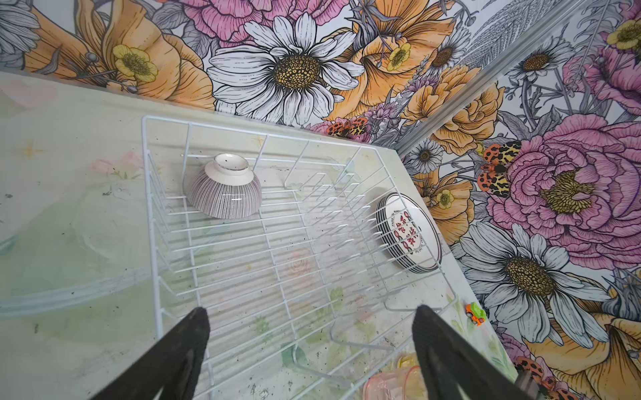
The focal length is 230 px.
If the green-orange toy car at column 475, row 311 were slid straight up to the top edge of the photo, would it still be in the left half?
no

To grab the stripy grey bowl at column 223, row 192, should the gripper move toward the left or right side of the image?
left

